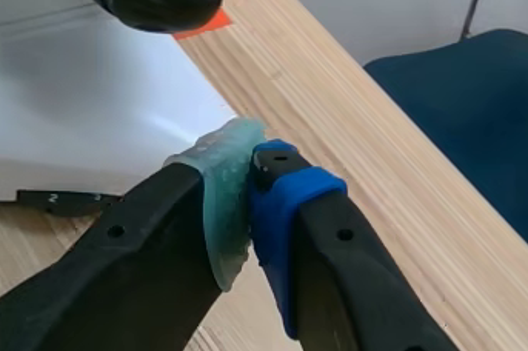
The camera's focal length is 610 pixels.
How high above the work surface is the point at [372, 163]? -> 0 mm.
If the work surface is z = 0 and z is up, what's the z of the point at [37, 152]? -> 47 mm.
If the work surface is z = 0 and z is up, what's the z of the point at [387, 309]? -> 201 mm.
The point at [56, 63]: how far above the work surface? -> 64 mm.
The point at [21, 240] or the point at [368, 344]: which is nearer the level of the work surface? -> The point at [21, 240].
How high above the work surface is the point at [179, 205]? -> 178 mm.
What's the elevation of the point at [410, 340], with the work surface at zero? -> 205 mm.
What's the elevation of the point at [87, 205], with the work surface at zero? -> 22 mm.
